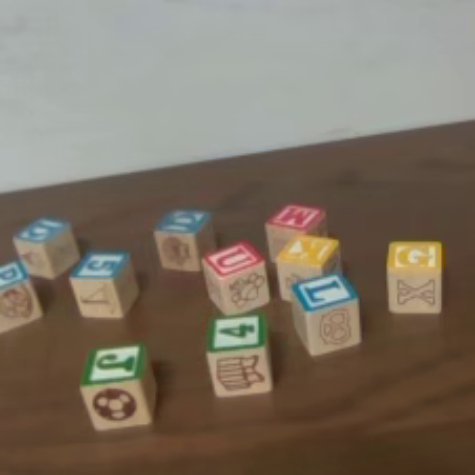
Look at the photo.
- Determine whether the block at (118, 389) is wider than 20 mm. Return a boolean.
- True
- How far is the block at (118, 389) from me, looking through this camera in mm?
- Around 333 mm
